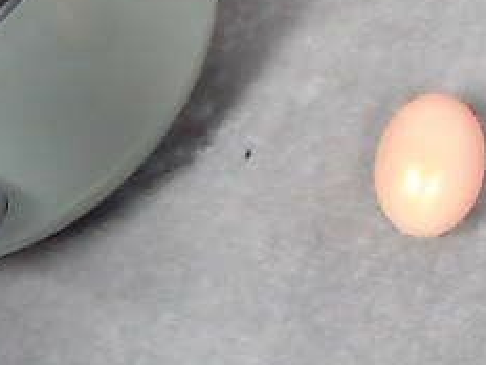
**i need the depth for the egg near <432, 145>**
36.1 cm

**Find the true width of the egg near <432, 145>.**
4.2 cm

